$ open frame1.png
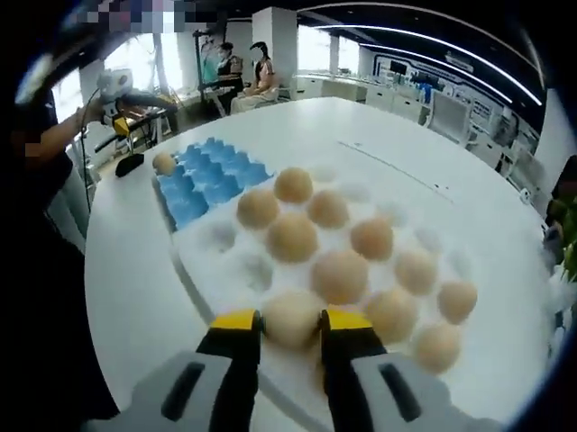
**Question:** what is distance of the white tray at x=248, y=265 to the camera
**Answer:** Around 0.153 meters.

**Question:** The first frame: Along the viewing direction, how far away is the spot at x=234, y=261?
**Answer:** Around 0.156 meters.

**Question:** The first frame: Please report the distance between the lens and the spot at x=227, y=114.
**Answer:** Around 1.893 meters.

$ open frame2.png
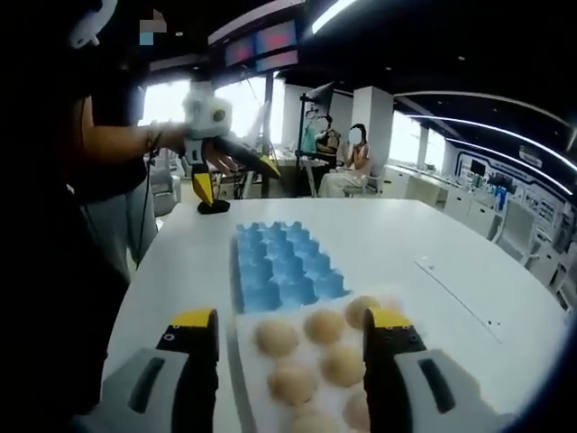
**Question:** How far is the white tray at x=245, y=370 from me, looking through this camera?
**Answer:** Around 0.130 meters.

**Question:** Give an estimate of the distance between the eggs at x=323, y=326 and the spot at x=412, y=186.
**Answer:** Around 3.271 meters.

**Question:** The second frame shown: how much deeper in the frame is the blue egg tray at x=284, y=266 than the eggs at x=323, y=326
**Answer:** Around 0.118 meters.

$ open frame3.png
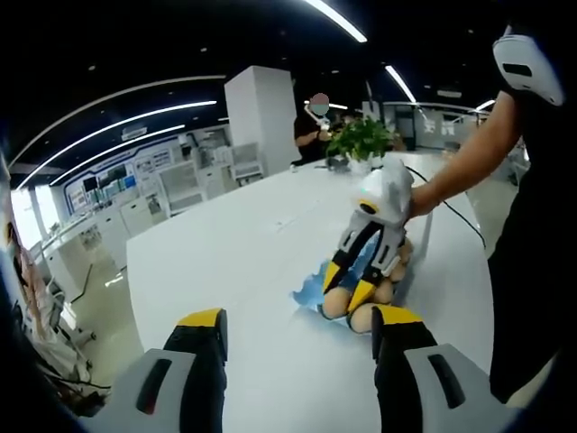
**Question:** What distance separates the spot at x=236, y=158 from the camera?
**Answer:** Around 2.755 meters.

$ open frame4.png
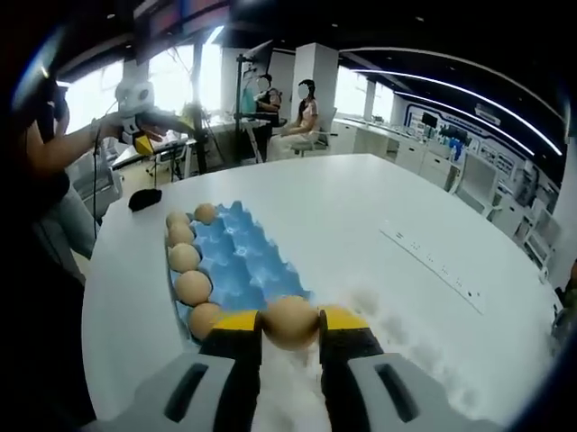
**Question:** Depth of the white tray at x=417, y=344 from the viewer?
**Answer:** Around 0.139 meters.

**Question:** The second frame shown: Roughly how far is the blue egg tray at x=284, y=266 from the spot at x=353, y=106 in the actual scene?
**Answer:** Around 4.894 meters.

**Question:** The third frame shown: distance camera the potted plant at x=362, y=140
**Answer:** Around 0.901 meters.

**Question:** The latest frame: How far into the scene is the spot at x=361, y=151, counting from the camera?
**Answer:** Around 2.893 meters.

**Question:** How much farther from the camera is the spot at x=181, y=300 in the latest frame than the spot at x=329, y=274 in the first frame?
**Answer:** 0.030 meters.

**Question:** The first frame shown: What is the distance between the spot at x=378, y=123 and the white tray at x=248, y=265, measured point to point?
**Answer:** Around 0.662 meters.

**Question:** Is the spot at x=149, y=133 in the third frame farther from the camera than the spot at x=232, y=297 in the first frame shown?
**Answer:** Yes.

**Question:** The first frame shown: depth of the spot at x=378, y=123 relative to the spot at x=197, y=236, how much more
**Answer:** Around 0.384 meters.

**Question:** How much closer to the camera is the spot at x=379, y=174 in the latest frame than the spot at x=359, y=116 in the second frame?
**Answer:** 3.107 meters.

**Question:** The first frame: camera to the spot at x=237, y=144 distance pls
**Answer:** Around 0.393 meters.

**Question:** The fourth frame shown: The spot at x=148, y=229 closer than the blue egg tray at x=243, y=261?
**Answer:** No.

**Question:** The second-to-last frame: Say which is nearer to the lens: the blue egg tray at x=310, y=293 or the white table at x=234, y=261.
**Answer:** The blue egg tray.

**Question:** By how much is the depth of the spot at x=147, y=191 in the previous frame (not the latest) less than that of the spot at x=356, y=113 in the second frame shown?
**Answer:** 1.824 meters.

